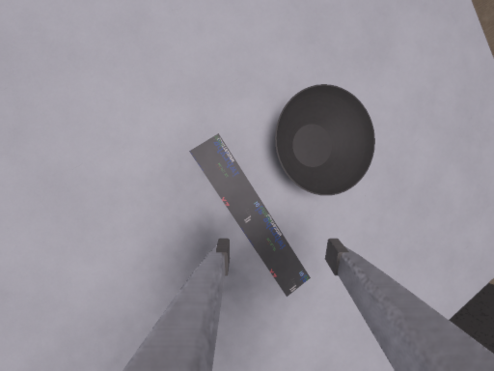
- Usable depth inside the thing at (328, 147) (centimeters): 2.8 cm
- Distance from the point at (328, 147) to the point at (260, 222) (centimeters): 11.7 cm
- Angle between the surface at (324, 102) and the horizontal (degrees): 43 deg
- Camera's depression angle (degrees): 79 deg
